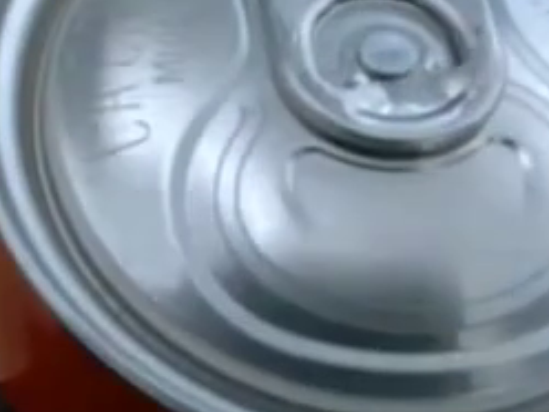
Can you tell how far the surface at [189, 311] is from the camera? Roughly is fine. I'd estimate 5 centimeters.
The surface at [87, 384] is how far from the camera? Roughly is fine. Close to 6 centimeters.
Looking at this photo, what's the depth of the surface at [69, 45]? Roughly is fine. Approximately 6 centimeters.
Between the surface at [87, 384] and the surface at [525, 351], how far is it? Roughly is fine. 3 centimeters
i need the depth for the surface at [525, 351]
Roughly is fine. About 5 centimeters from the camera.
